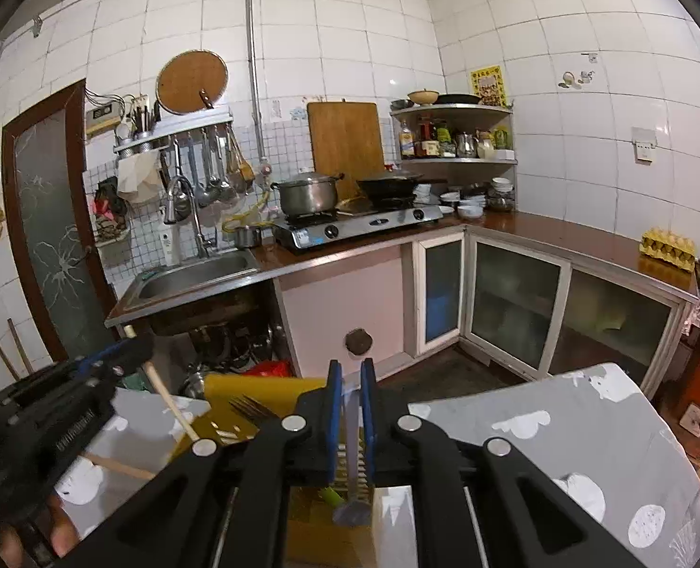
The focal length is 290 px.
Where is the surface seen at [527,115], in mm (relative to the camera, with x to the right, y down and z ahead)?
(1024, -979, 1243)

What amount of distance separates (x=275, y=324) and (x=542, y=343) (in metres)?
1.151

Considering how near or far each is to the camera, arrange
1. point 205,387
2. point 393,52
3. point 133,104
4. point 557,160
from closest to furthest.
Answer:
point 205,387 → point 133,104 → point 557,160 → point 393,52

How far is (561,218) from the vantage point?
1287mm

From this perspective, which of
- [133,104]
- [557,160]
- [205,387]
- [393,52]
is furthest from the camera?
[393,52]

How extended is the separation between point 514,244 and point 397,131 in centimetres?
103.2

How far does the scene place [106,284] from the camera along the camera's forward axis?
43.54 inches

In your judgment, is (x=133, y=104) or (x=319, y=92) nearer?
(x=133, y=104)

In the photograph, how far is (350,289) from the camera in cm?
116.0

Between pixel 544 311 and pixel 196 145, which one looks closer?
pixel 544 311

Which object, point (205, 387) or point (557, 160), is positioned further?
point (557, 160)

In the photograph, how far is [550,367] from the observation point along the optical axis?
102.7cm

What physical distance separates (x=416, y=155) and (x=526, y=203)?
0.728m

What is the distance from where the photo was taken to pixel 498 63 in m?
1.234

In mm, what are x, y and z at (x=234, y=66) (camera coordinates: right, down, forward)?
(-581, -1111, 1085)

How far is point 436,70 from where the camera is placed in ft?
5.263

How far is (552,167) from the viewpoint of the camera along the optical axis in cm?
123.3

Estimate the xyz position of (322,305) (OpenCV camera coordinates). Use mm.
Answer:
(-107, 81, 1111)

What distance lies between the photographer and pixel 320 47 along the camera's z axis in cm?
124.0

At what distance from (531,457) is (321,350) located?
0.999m

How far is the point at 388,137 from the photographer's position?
160.2 cm

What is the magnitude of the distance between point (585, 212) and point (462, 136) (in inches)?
32.16

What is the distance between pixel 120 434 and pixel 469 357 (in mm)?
1604
